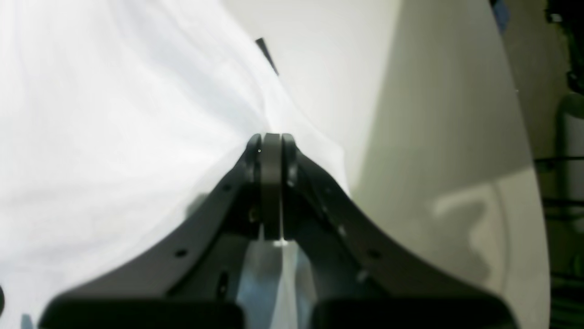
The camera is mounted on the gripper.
### Determine whether the small black tag at (267, 55) is located at a distance greater than 0.21 m from the camera.
no

### depth from camera for the point at (299, 115)
Use a full sentence.
The point at (299, 115) is at a depth of 0.116 m.

### In terms of depth, which comes first from the camera: the point at (186, 231) or the point at (190, 66)? Use a full sentence.
Of the point at (186, 231) and the point at (190, 66), the lower depth value goes to the point at (186, 231).

### Please report the distance between the lens and the point at (303, 16). Use a full sentence.
The picture puts the point at (303, 16) at a depth of 0.120 m.

### What depth does the camera see the point at (285, 111) at? Use a full sentence.
From the viewpoint of this photo, the point at (285, 111) is 0.115 m away.

